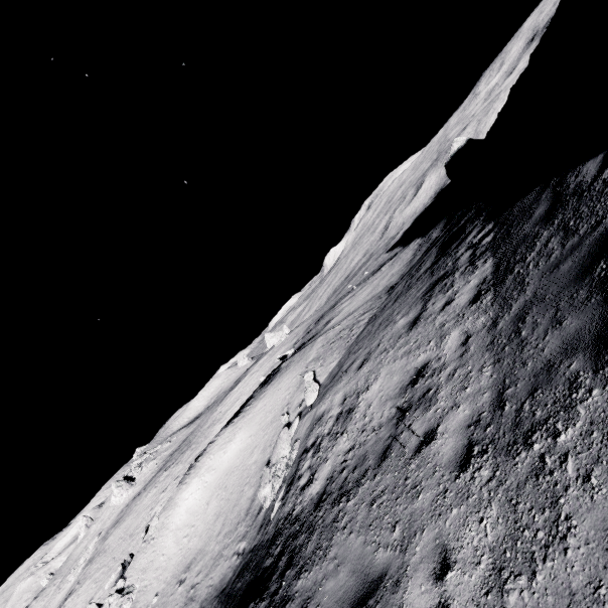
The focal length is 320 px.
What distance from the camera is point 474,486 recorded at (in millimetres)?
4039

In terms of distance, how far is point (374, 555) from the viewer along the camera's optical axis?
15.3 ft

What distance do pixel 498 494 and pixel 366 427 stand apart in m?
4.12

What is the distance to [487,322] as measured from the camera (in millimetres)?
6411

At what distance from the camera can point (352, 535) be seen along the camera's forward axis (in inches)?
214

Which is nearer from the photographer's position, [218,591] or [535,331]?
[535,331]

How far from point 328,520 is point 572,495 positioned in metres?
4.69

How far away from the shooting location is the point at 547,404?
3.79m

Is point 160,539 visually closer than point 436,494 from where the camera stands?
No

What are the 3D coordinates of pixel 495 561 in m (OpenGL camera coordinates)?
(1.91, -2.56, -3.28)

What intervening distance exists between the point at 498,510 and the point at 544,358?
1.98m

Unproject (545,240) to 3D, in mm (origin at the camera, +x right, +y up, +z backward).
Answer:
(4543, 1202, -6163)

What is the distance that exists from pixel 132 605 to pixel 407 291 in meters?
18.2

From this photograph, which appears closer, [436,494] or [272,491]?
[436,494]

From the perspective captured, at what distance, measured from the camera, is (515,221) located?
8.16m

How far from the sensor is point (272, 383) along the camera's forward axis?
19.6 metres

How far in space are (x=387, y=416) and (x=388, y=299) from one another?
8349mm

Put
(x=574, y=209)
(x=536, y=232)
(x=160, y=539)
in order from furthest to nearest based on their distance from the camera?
1. (x=160, y=539)
2. (x=536, y=232)
3. (x=574, y=209)

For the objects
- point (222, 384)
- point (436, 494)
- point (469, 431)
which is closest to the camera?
point (436, 494)

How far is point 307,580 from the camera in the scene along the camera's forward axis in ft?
18.4

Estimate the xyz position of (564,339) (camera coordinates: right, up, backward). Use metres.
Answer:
(3.28, -0.45, -4.15)

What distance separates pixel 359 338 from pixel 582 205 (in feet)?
29.2

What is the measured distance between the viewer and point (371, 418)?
7.72m
